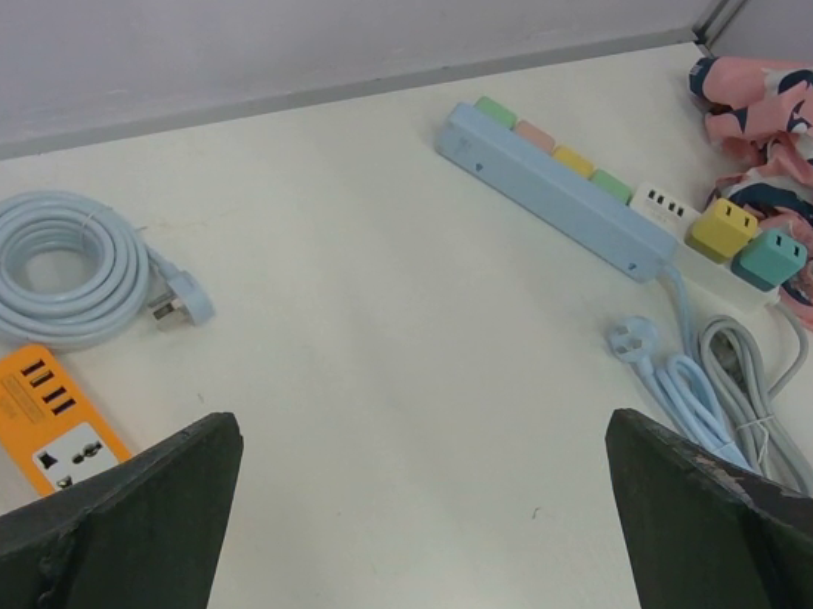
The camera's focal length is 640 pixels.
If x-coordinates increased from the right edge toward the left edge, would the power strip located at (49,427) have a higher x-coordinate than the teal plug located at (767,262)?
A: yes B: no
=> A
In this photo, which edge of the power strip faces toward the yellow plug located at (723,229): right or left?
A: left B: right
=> B
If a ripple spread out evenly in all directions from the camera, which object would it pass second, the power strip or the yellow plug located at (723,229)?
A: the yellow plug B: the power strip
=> A
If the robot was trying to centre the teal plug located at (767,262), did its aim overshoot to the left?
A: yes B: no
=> A
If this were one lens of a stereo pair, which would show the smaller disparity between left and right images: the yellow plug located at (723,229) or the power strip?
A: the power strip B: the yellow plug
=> B
